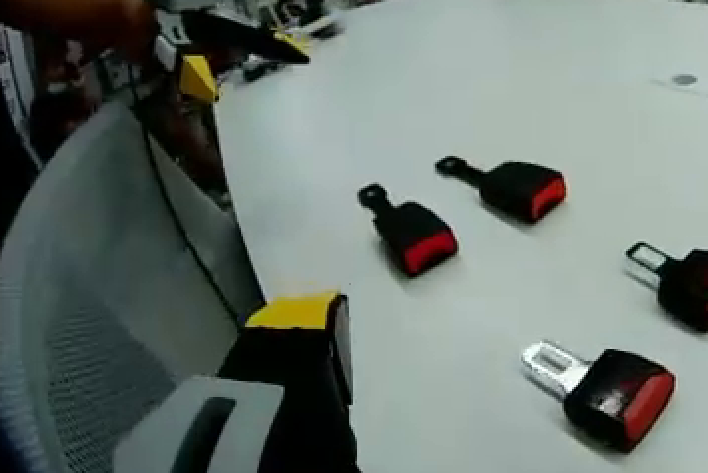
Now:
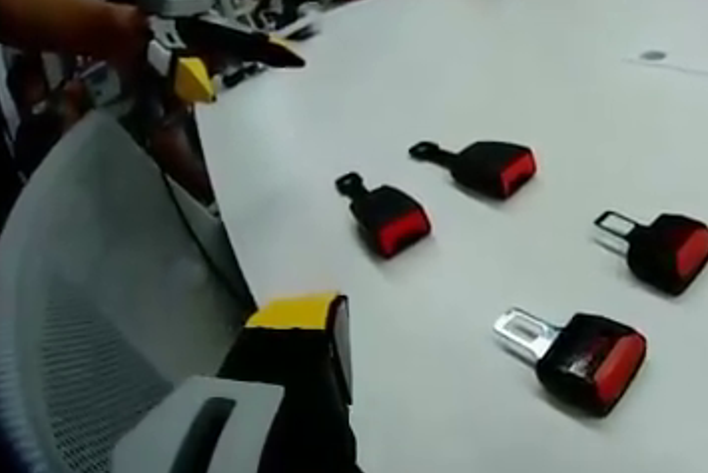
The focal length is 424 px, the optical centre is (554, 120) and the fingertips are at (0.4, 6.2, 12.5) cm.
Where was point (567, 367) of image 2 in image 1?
[598, 404]
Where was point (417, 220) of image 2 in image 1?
[444, 240]
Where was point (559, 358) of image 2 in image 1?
[589, 394]
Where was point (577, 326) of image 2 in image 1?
[608, 362]
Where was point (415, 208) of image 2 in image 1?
[442, 227]
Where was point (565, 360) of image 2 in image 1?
[595, 397]
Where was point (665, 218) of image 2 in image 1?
[697, 254]
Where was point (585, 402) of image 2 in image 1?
[610, 437]
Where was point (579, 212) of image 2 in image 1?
[610, 242]
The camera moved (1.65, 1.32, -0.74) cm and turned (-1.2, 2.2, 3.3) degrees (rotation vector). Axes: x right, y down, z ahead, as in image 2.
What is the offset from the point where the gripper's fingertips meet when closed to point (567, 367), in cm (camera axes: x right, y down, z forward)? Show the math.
Match in image 1: (598, 404)
Lens distortion: too large to triangulate
Depth by eye ~ 19.2 cm
Right of the camera ~ 0.7 cm
Down from the camera ~ 12.7 cm
Offset = (right, down, depth) - fingertips = (0.7, 12.7, 19.2) - (0.4, 6.2, 12.5) = (0.3, 6.5, 6.7) cm
Between the fingers? no
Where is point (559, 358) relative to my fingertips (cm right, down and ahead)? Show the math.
Match in image 1: (589, 394)
Lens distortion: too large to triangulate
Depth by eye ~ 19.9 cm
Right of the camera ~ 0.3 cm
Down from the camera ~ 12.6 cm
Offset = (right, down, depth) - fingertips = (0.3, 12.6, 19.9) - (0.4, 6.2, 12.5) = (-0.1, 6.4, 7.4) cm
Between the fingers? no
